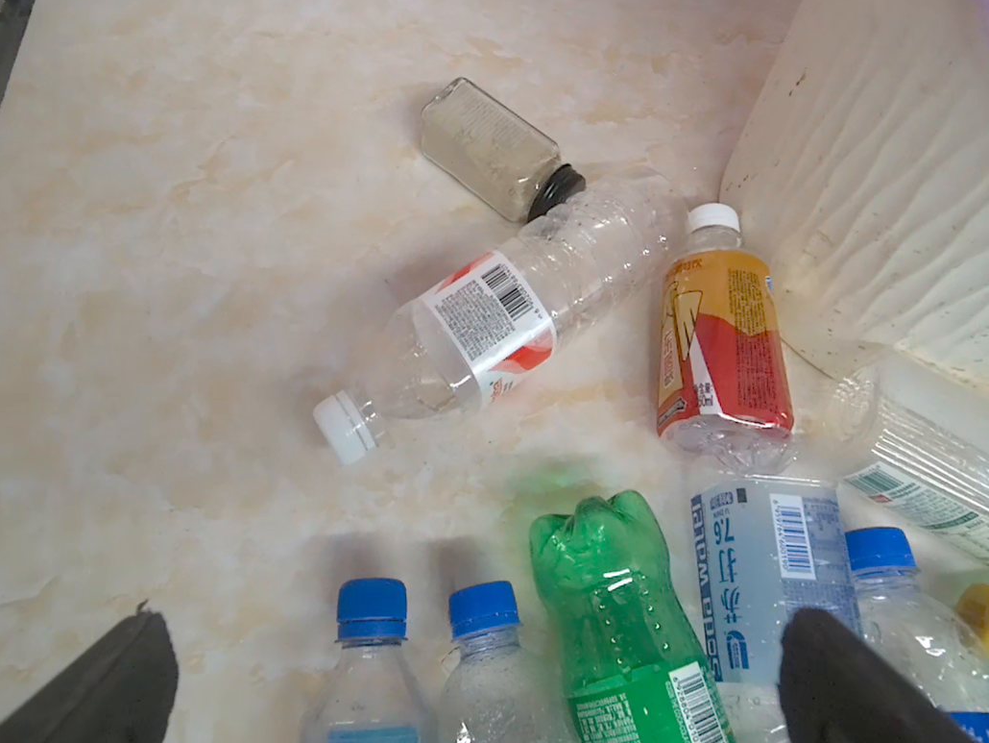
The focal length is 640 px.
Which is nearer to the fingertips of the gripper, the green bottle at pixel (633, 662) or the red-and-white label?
the green bottle
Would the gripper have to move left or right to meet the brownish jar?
right
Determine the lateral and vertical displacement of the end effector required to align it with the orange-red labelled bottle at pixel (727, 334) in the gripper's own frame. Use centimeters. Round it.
right by 13 centimeters; down by 7 centimeters
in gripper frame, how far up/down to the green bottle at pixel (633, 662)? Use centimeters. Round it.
down by 15 centimeters
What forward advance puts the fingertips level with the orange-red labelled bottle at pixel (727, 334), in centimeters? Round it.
approx. 21 centimeters
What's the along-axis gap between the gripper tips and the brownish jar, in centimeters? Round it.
approx. 32 centimeters
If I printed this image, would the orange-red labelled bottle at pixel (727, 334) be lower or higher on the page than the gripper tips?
higher
